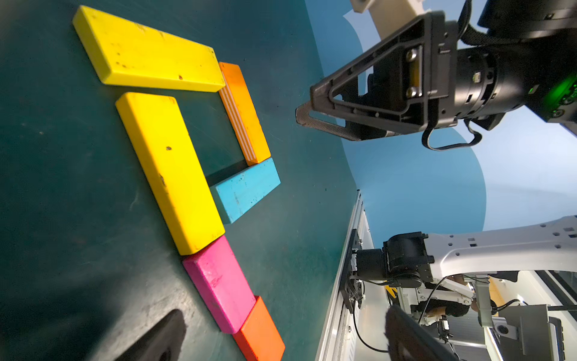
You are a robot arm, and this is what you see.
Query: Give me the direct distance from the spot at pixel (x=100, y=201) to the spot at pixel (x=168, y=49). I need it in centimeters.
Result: approx. 9.4 centimeters
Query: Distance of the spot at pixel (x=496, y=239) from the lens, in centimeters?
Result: approx. 32.4 centimeters
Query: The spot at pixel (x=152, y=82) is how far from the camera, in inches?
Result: approx. 4.7 inches
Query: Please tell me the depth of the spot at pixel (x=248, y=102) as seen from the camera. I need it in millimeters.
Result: approx. 192 millimeters
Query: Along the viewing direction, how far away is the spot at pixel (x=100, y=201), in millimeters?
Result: approx. 98 millimeters
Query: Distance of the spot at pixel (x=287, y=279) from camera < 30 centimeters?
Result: yes
